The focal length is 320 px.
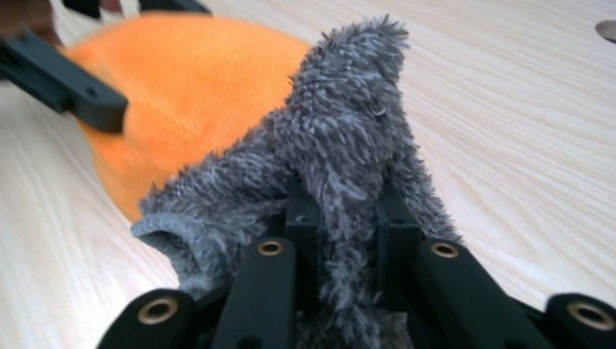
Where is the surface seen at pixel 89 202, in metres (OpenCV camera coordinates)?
(-0.138, 0.018, 0.198)

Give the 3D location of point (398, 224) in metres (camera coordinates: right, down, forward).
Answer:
(0.021, 0.012, 0.074)

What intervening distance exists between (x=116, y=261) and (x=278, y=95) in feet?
0.458

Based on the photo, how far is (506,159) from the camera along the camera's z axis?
8.39 inches

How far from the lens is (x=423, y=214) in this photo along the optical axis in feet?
0.318

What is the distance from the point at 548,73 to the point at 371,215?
281mm

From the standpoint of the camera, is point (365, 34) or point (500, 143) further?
point (500, 143)

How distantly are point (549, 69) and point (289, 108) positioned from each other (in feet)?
0.950

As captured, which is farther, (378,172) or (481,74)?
(481,74)

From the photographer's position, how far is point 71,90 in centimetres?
10.4

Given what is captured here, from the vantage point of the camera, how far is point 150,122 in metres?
0.119

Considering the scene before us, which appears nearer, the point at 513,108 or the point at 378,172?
the point at 378,172

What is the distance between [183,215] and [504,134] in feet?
0.747

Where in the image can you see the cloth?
(349, 131)

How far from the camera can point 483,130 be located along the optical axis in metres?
0.230

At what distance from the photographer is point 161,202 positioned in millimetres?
95

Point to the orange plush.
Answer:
(189, 80)

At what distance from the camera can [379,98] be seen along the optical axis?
8.4 cm

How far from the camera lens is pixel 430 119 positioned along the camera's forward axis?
237 millimetres
